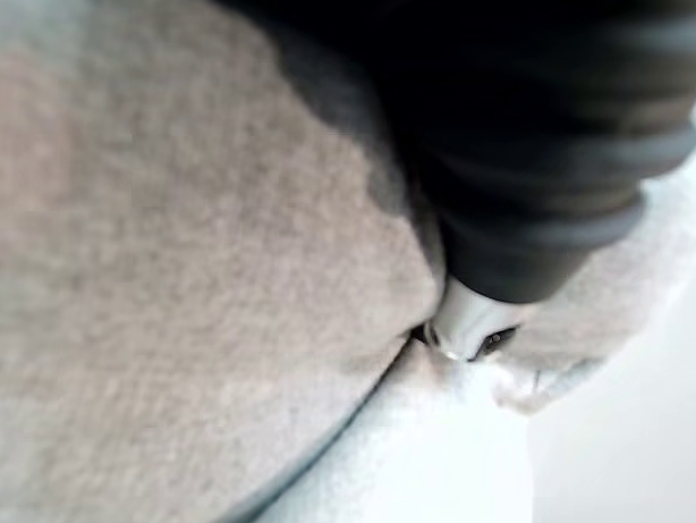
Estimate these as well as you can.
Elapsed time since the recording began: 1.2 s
From where this photo was taken, how far away is point (481, 443)?
roughly 9.8 cm
how about the grey fabric @ (158, 273), is it farther than 3 cm from the camera
yes
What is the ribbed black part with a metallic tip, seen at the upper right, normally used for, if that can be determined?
Unclear; possibly part of a gripper
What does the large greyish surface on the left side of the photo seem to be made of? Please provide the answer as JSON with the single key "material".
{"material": "woven fabric"}
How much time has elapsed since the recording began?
1.2 seconds
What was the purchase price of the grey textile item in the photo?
The purchase price cannot be determined from the photo.
